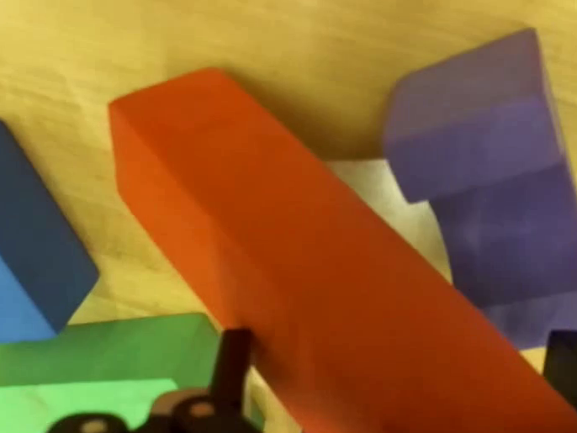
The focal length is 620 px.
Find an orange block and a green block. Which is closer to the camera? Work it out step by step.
Orange block: pixel (432, 418), depth ~ 11.9 cm
Green block: pixel (2, 388), depth ~ 27.5 cm
Comparison: 11.9 < 27.5
Closer to the camera: orange block
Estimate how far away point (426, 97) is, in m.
0.154
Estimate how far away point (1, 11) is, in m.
0.189
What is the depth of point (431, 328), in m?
0.130
